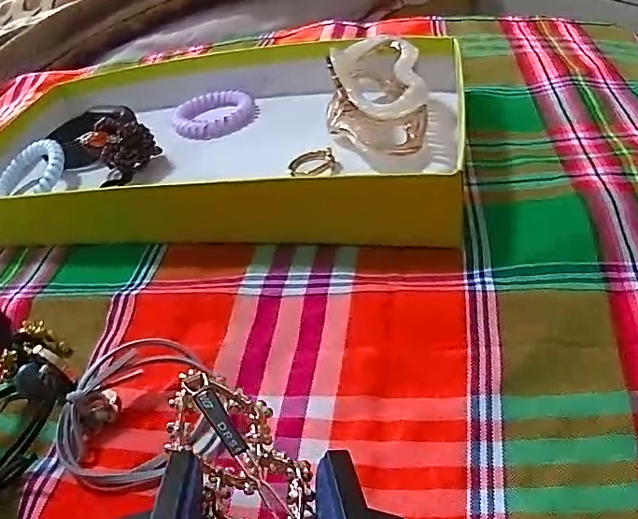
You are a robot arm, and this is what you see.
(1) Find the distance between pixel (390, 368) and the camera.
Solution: 0.180 meters
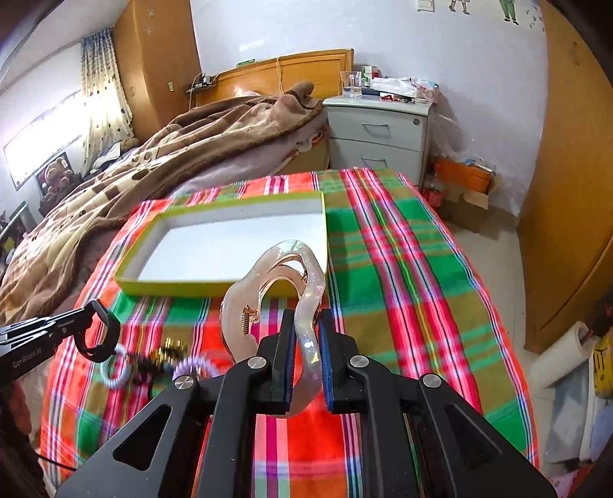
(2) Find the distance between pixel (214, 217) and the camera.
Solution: 0.341 meters
